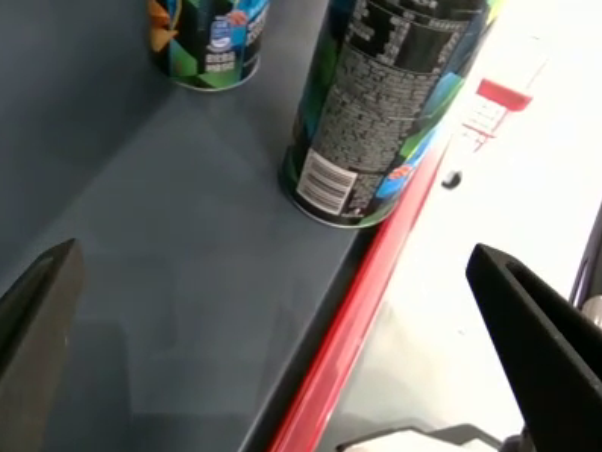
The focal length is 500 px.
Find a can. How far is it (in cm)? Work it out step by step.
Location: (206, 31)
Edge pixels: (150, 45), (260, 45)
Apparent size = 260 - 150 = 110 px
Physical size ~ 6.1 cm
Distance from the camera = focal length * physical size / apparent size = 500 * 6.1 / 110 = 27.7 cm
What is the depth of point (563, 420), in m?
0.09
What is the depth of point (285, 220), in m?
0.24
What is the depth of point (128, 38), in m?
0.30
